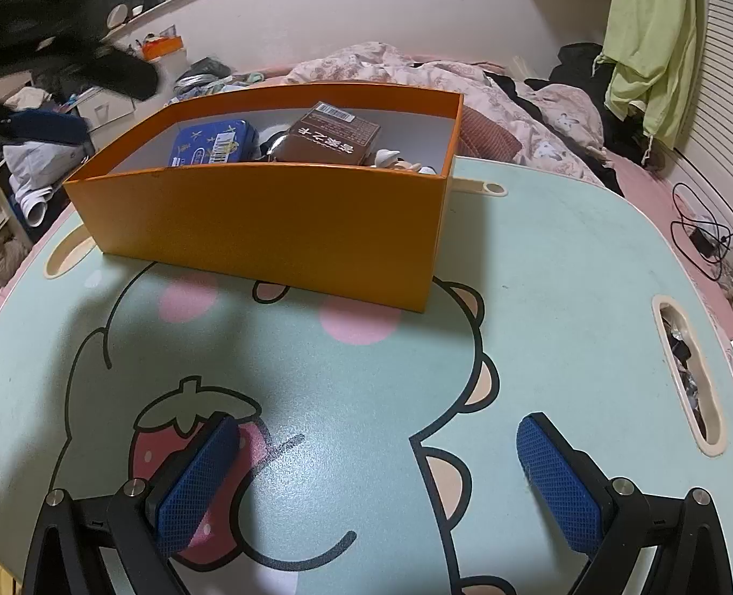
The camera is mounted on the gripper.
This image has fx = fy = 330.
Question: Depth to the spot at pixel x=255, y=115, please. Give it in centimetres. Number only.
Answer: 20.5

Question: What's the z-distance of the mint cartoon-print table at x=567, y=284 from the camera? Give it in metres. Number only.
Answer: 0.152

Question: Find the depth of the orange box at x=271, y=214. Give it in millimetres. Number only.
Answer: 122

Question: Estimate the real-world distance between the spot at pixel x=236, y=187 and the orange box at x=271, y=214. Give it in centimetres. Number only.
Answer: 1.8

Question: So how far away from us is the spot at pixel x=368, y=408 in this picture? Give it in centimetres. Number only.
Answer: 11.4

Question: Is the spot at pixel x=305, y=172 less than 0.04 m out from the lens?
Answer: No

